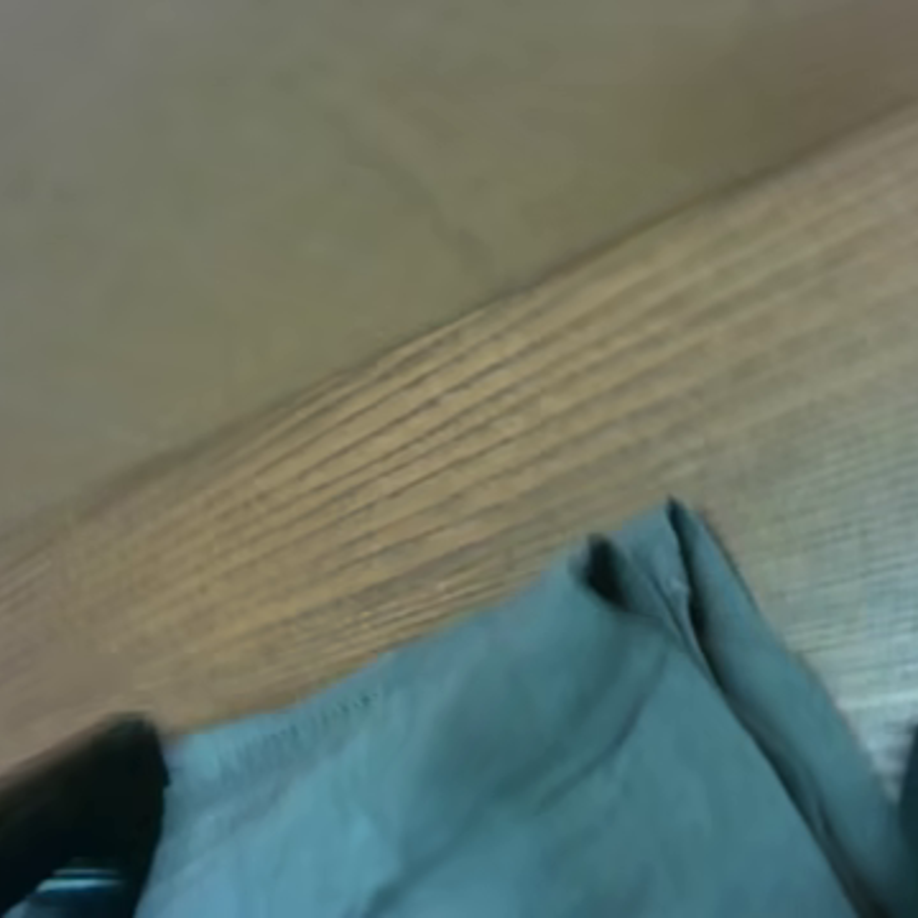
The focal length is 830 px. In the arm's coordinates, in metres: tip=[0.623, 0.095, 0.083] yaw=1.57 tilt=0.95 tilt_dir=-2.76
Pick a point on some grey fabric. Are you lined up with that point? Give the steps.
Grey fabric: at (587, 761)
Going straight down, the gripper lands at: (737, 792)
Gap right in the picture ≈ -0.033 m
Gap up in the picture ≈ 0.007 m
Picture right, in the arm's axes = (cos(yaw), sin(yaw)) = (cos(1.57), sin(1.57)) = (0.001, 1.000)
Picture up, in the arm's axes = (-sin(yaw), cos(yaw)) = (-1.000, 0.001)
Move = gap right × picture right + gap up × picture up = -0.033 × (0.001, 1.000) + 0.007 × (-1.000, 0.001) = (-0.007, -0.033) m
New position = tip + move = (0.623, 0.095) + (-0.007, -0.033) = (0.616, 0.062) m
Length of the move = √((-0.007)² + (-0.033)²) = 0.034 m
Lined up (within 0.02 m)? 0.034 ≥ 0.02, so no
